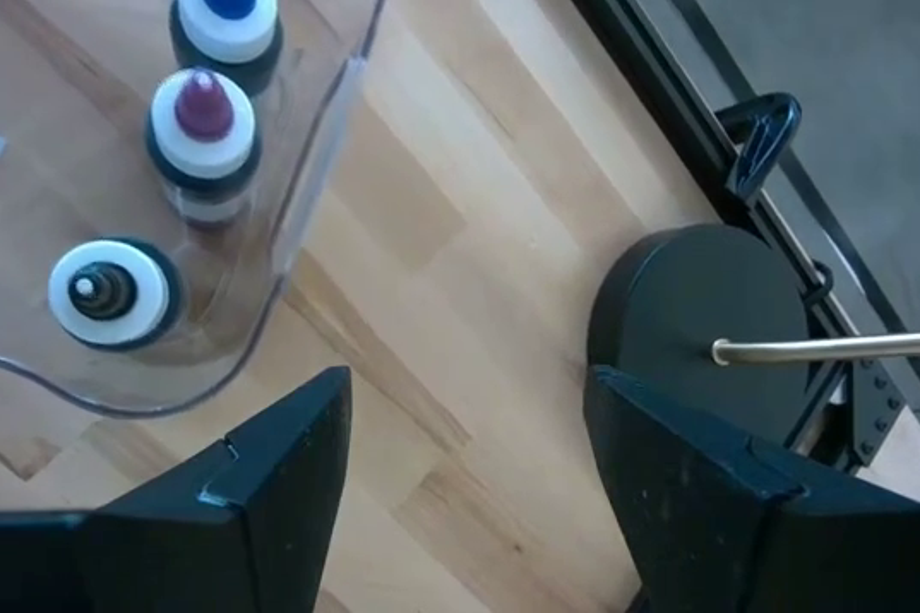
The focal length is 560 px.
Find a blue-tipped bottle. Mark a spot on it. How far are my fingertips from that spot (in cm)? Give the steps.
Where the fingertips would meet: at (483, 398), depth ~ 10.9 cm
Blue-tipped bottle: at (223, 28), depth ~ 16.2 cm
Ahead = object depth - fingertip depth = 16.2 - 10.9 = 5.3 cm
Right of the fingertips ~ -7.1 cm
Down from the fingertips ~ -9.9 cm
Distance = sqrt(ahead**2 + right**2 + down**2) = sqrt(5.3**2 + (-7.1)**2 + (-9.9)**2) = 13.3 cm
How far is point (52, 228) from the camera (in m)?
0.22
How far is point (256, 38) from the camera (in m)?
0.17
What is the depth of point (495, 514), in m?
0.29
